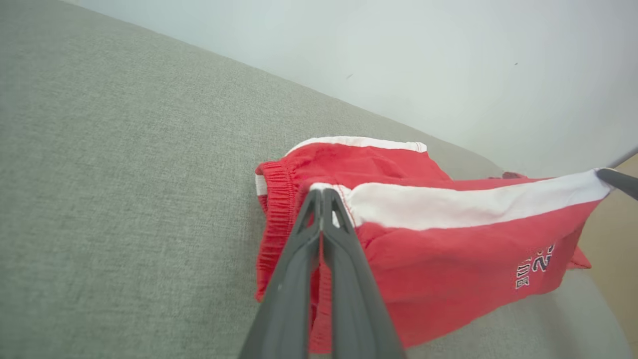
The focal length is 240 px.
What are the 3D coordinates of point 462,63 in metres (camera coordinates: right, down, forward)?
(0.353, -0.316, 0.582)

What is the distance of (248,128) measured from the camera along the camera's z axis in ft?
0.792

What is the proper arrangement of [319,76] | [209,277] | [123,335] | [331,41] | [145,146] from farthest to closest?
[319,76], [331,41], [145,146], [209,277], [123,335]

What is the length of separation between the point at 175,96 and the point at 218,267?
0.174 meters

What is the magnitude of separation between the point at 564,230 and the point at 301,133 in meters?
0.263

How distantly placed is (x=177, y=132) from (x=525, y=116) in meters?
0.936

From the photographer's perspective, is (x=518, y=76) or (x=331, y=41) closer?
(x=331, y=41)

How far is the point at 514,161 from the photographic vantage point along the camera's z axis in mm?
867

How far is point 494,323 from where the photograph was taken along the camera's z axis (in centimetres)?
23.8

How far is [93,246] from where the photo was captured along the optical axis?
5.11 inches

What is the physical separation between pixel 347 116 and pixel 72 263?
0.348 metres

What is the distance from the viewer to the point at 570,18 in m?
0.523

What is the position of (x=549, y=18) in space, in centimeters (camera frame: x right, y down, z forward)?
(53.6, -40.4, 52.2)

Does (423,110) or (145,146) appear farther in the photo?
(423,110)

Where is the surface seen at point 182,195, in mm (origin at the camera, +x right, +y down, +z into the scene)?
(-97, 3, 169)

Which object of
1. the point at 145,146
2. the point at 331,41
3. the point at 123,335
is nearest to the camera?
the point at 123,335

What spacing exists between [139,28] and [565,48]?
931 millimetres

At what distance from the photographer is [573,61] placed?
606 mm

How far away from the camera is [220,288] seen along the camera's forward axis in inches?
5.76

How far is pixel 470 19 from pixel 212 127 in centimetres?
61.1

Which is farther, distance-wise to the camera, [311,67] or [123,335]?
[311,67]

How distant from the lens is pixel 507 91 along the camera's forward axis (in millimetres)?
654

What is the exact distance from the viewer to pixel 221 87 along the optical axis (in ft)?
0.897
